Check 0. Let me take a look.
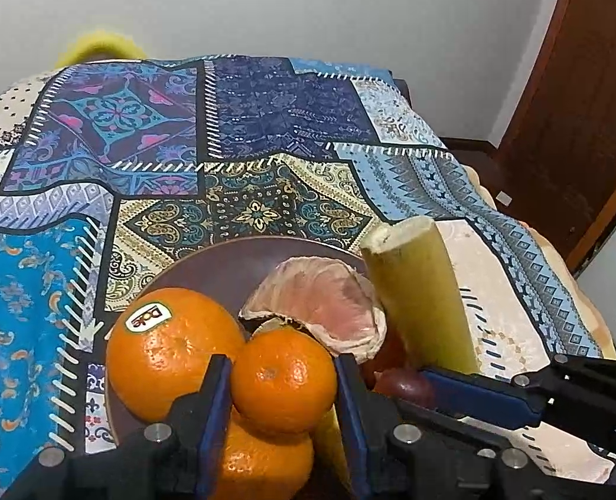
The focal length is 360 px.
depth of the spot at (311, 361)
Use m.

It's roughly 0.102 metres from the lens.

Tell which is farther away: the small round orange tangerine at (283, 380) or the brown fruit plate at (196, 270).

My answer is the brown fruit plate.

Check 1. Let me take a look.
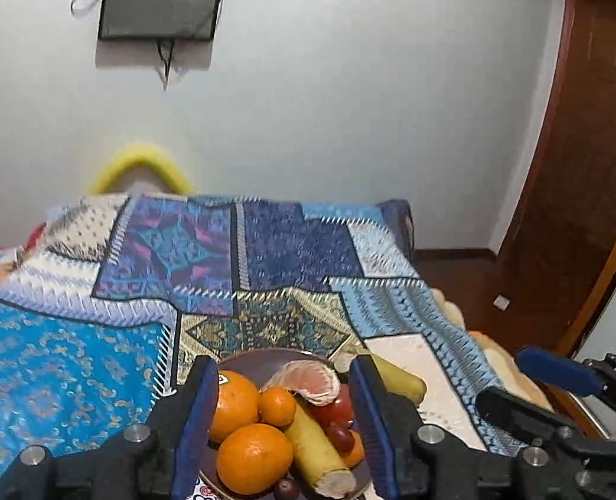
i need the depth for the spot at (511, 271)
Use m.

Roughly 2.056 metres from the viewpoint.

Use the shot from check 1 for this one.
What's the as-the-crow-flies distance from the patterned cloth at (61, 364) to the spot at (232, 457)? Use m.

Estimated: 0.211 metres.

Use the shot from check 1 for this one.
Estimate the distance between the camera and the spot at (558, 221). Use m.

1.735 metres, roughly.

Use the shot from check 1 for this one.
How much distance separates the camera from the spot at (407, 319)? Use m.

Around 0.544 metres.

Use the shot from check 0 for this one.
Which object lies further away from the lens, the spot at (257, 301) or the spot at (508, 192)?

The spot at (508, 192) is more distant.

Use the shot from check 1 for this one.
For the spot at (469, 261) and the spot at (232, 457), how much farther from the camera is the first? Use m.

1.947 metres farther.

